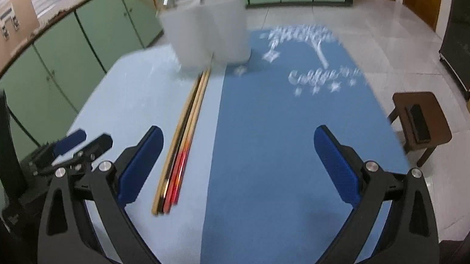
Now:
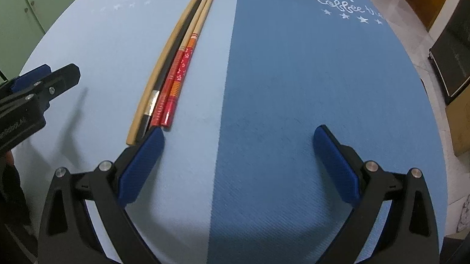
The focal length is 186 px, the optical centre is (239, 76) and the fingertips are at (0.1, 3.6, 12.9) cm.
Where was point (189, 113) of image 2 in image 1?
[188, 195]
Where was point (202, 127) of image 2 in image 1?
[195, 203]
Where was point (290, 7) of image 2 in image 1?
[263, 97]
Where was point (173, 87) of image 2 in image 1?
[177, 178]
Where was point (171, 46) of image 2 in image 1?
[173, 148]
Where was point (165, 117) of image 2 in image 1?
[173, 197]
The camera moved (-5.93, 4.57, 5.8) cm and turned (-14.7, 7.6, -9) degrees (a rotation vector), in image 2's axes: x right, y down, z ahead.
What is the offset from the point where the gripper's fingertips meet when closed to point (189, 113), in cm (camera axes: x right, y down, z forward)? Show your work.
Same point in image 1: (188, 195)
Lens distortion: too large to triangulate
Depth ~ 12.2 cm
Right of the camera = (x - centre x) * depth / focal length = (189 - 239) * 12.2 / 186 = -3.3 cm
Down from the camera = (y - centre y) * depth / focal length = (113 - 76) * 12.2 / 186 = 2.4 cm
Offset = (right, down, depth) - fingertips = (-3.3, 2.4, 12.2) - (0.1, 3.6, 12.9) = (-3.4, -1.2, -0.7) cm
Between the fingers? maybe
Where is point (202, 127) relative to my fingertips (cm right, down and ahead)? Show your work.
Same point in image 1: (195, 203)
Lens distortion: too large to triangulate
Depth ~ 11.5 cm
Right of the camera ~ -2.4 cm
Down from the camera ~ 3.3 cm
Offset = (right, down, depth) - fingertips = (-2.4, 3.3, 11.5) - (0.1, 3.6, 12.9) = (-2.5, -0.3, -1.4) cm
Between the fingers? maybe
